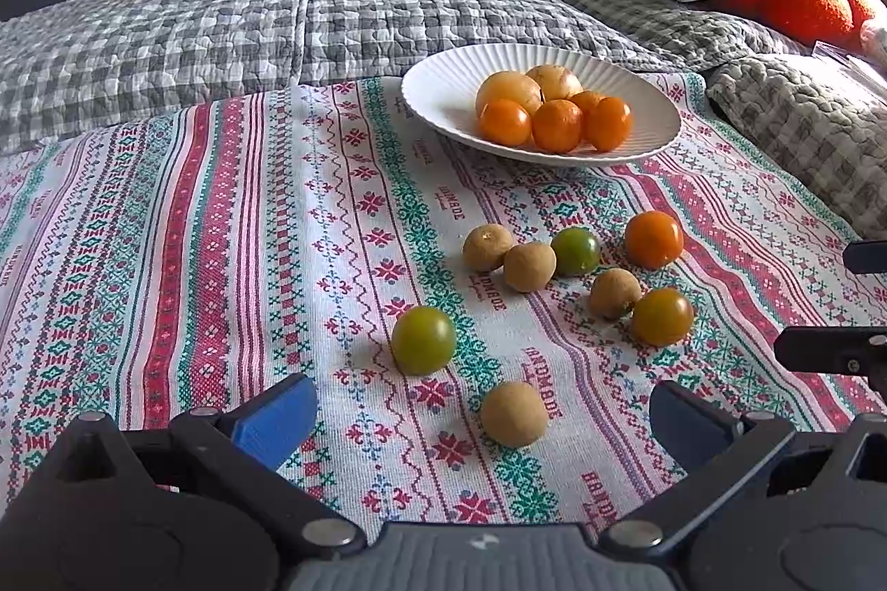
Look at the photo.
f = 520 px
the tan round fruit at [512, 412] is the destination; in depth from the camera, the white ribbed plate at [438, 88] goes closer
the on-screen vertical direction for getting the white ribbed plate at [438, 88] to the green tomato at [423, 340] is down
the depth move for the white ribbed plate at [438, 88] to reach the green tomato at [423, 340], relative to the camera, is closer
